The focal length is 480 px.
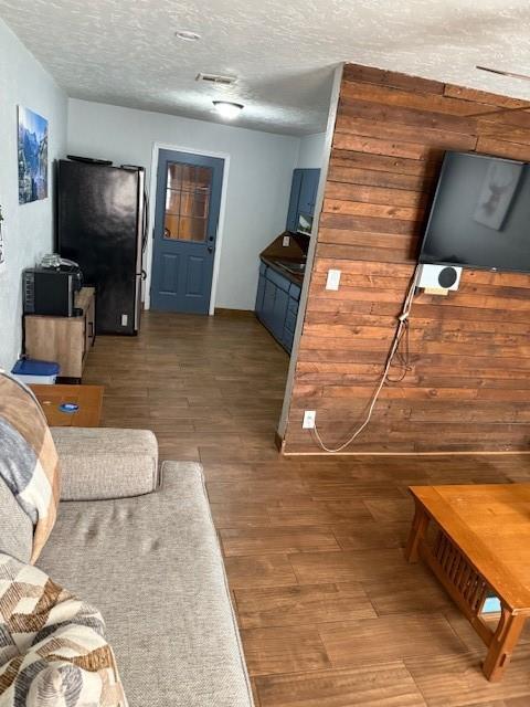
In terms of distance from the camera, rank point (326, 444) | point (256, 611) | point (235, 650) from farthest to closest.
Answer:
point (326, 444)
point (256, 611)
point (235, 650)

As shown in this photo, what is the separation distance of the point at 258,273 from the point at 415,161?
147 inches

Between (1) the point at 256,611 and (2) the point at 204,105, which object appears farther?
(2) the point at 204,105

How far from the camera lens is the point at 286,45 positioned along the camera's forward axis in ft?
7.23

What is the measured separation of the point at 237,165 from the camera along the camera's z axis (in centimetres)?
580

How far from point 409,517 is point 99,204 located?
3803 millimetres

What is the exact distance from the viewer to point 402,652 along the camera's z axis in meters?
1.83

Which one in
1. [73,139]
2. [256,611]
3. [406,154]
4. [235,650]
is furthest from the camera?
[73,139]

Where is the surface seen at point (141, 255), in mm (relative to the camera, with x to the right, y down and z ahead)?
(-1230, -976, 4828)

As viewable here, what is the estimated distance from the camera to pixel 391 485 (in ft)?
9.69

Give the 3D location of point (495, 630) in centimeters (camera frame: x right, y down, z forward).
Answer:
(91, 110, 191)

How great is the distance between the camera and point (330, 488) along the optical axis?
284 centimetres

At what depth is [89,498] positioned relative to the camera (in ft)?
5.56

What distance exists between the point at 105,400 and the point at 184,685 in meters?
2.71

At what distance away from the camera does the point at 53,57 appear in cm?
307

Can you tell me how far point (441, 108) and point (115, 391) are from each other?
288 cm

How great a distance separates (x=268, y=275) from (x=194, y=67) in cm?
308

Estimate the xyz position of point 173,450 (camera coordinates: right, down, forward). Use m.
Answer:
(-0.57, 0.60, 3.01)

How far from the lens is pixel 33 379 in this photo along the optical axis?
307cm

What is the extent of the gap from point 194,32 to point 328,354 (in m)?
1.80

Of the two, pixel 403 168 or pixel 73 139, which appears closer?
pixel 403 168

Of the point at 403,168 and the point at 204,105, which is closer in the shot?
the point at 403,168

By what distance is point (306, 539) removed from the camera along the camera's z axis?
2.38 m
